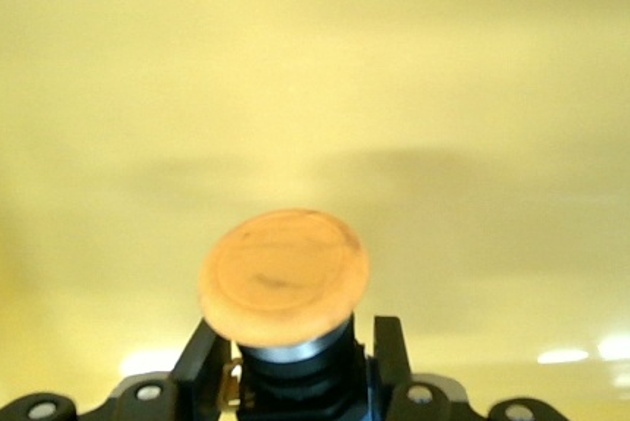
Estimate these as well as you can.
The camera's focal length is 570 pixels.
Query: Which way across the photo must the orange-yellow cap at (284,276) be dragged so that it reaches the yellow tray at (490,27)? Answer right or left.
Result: Right.
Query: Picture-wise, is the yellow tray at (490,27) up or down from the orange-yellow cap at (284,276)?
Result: Up.
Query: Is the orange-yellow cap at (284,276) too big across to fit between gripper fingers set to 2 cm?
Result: Yes.
